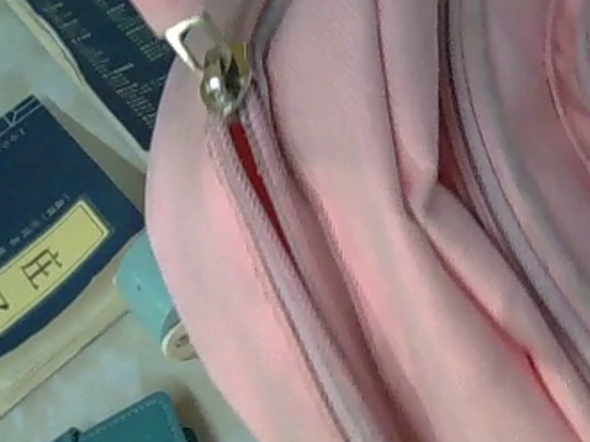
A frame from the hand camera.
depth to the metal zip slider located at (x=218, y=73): 0.13 m
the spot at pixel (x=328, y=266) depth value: 0.13 m
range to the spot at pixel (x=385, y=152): 0.12 m
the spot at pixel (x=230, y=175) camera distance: 0.13 m
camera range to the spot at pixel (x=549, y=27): 0.14 m
